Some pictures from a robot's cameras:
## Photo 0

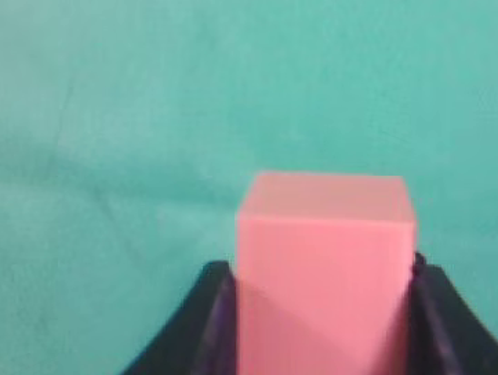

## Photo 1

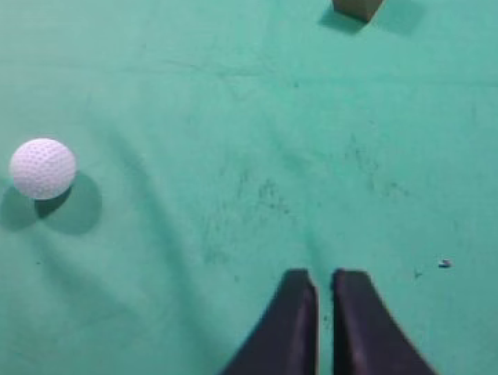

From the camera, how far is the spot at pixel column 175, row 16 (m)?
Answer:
roughly 0.518 metres
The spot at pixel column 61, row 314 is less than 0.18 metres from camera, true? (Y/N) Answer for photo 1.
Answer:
N
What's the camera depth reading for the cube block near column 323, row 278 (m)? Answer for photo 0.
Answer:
roughly 0.118 metres
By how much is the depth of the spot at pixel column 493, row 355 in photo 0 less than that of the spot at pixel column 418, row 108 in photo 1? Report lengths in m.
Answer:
0.331 metres
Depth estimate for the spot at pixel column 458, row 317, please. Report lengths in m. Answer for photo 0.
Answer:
roughly 0.100 metres
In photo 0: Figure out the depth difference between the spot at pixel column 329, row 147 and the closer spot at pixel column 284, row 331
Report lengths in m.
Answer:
roughly 0.098 metres
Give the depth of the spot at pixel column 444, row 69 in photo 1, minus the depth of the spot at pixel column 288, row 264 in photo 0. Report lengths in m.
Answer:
0.311 metres
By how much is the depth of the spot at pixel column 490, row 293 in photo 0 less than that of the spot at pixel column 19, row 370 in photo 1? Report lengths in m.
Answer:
0.213 metres
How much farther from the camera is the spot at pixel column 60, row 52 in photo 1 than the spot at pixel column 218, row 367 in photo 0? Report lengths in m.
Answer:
0.445 metres
